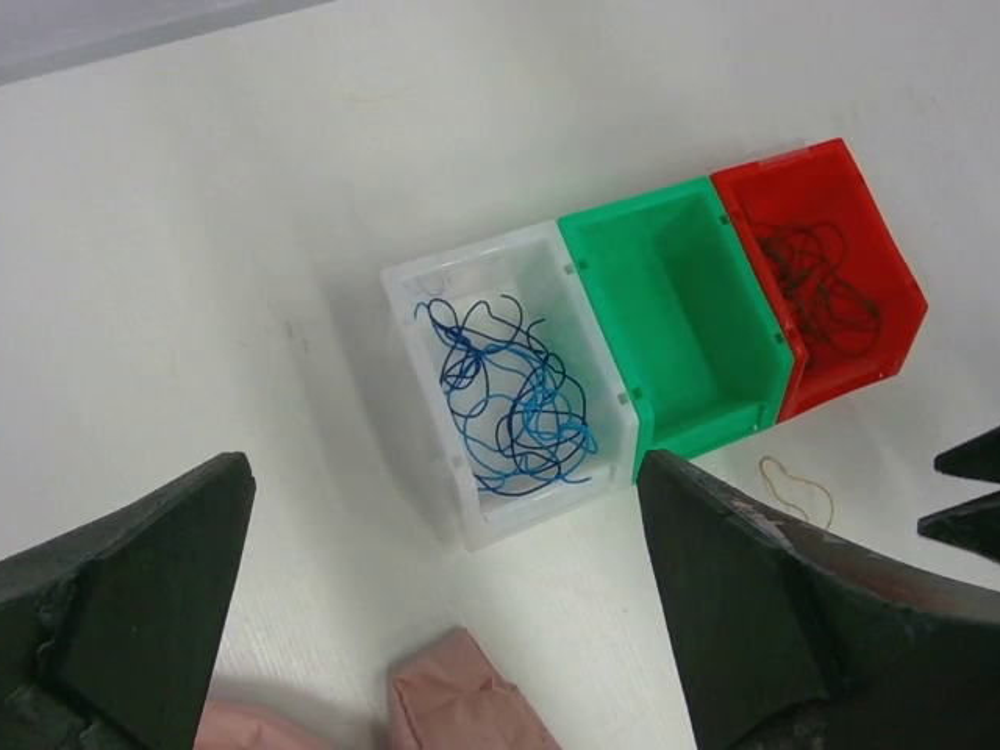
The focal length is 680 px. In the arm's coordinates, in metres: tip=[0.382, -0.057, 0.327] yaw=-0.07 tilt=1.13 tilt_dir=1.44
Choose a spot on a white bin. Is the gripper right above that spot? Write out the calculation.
White bin: at (513, 264)
Where the gripper would land: (382, 520)
Gap right in the picture ≈ 0.083 m
Gap up in the picture ≈ 0.167 m
Picture right, in the arm's axes = (cos(yaw), sin(yaw)) = (cos(-0.07), sin(-0.07)) = (0.998, -0.070)
Picture up, in the arm's axes = (-sin(yaw), cos(yaw)) = (0.070, 0.998)
Move = gap right × picture right + gap up × picture up = 0.083 × (0.998, -0.070) + 0.167 × (0.070, 0.998) = (0.095, 0.161) m
Goal = tip + move = (0.382, -0.057) + (0.095, 0.161) = (0.477, 0.104) m
Length of the move = √(0.095² + 0.161²) = 0.187 m
Lined up (within 0.02 m)? 0.187 ≥ 0.02, so no
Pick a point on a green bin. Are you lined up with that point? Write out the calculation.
Green bin: at (692, 332)
Where the gripper would land: (382, 520)
Gap right in the picture ≈ 0.236 m
Gap up in the picture ≈ 0.142 m
Picture right, in the arm's axes = (cos(yaw), sin(yaw)) = (cos(-0.07), sin(-0.07)) = (0.998, -0.070)
Picture up, in the arm's axes = (-sin(yaw), cos(yaw)) = (0.070, 0.998)
Move = gap right × picture right + gap up × picture up = 0.236 × (0.998, -0.070) + 0.142 × (0.070, 0.998) = (0.245, 0.125) m
Goal = tip + move = (0.382, -0.057) + (0.245, 0.125) = (0.627, 0.068) m
Length of the move = √(0.245² + 0.125²) = 0.275 m
Lined up (within 0.02 m)? 0.275 ≥ 0.02, so no
